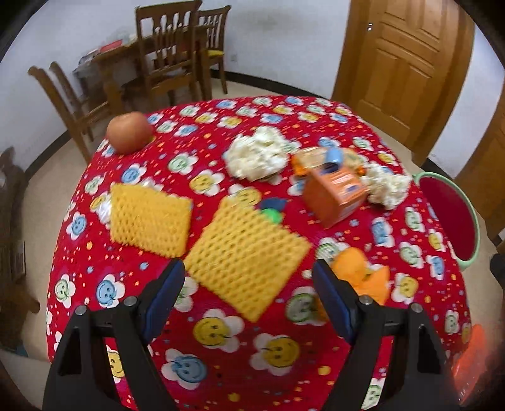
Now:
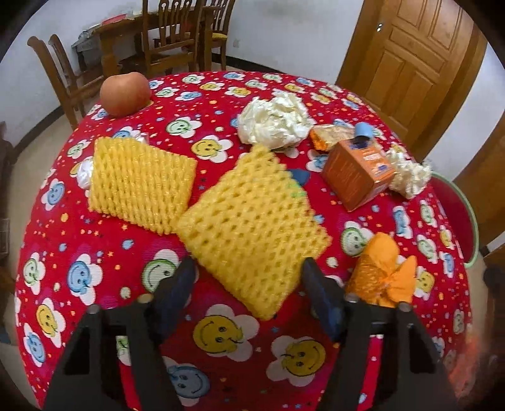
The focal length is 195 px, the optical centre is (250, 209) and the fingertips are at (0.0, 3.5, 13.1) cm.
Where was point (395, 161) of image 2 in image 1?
[374, 175]
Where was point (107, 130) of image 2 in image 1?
[117, 167]
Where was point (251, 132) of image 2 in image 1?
[237, 167]
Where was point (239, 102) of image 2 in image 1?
[230, 133]
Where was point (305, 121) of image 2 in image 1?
[283, 152]
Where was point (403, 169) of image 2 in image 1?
[380, 183]
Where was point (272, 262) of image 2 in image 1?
[255, 277]
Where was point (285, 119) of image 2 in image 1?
[263, 154]
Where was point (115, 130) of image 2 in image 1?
[124, 167]
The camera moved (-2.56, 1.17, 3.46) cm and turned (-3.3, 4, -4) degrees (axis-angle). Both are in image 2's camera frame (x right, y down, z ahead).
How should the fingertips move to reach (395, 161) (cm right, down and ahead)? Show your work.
In image 1: (374, 175)
Lens distortion: too large to triangulate
Estimated depth ≈ 16.3 cm
Right of the camera ≈ 15.8 cm
Down from the camera ≈ -5.2 cm
Offset = (right, down, depth) - fingertips = (15.8, -5.2, 16.3) - (0.0, 3.5, 13.1) = (15.8, -8.7, 3.2) cm
Between the fingers? no
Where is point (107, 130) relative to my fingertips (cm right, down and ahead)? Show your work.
In image 1: (117, 167)
Lens distortion: too large to triangulate
Estimated depth ≈ 18.6 cm
Right of the camera ≈ -18.5 cm
Down from the camera ≈ -10.2 cm
Offset = (right, down, depth) - fingertips = (-18.5, -10.2, 18.6) - (0.0, 3.5, 13.1) = (-18.5, -13.7, 5.5) cm
Between the fingers? no
